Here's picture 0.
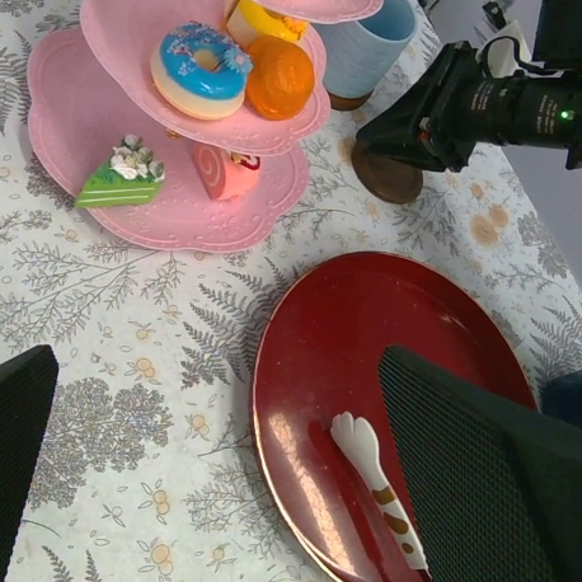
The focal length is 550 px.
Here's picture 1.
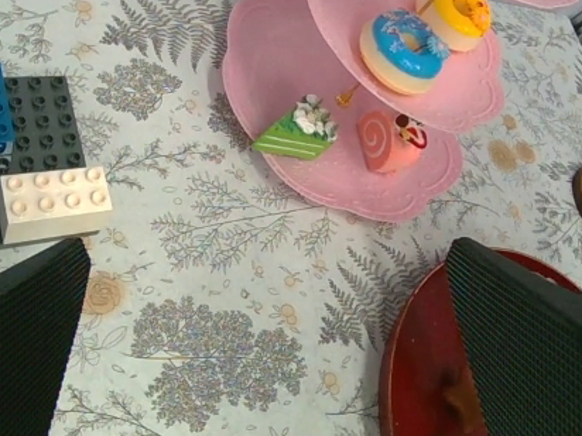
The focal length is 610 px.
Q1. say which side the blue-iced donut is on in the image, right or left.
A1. right

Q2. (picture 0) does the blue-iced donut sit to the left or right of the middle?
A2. left

